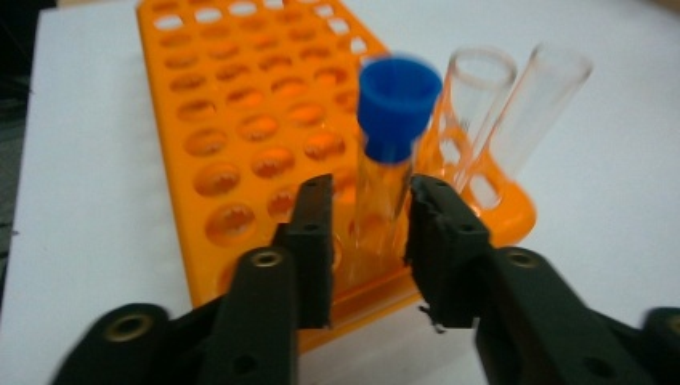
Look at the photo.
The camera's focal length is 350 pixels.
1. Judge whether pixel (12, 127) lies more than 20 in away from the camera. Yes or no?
yes
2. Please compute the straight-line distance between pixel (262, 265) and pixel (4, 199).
around 128 cm
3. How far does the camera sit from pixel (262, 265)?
around 7 cm
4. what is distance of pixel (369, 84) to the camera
around 6 cm
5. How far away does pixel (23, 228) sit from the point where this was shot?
around 18 cm
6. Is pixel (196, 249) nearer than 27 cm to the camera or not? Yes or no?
yes
